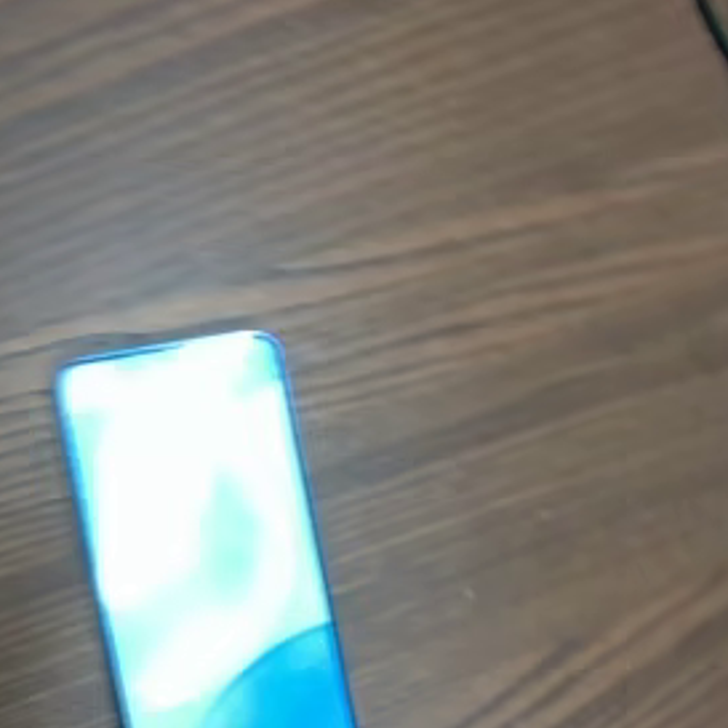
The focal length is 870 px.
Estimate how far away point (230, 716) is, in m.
0.283
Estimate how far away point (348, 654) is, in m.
0.303
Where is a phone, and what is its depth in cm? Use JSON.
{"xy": [174, 409], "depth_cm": 28.9}
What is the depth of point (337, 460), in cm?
30.6
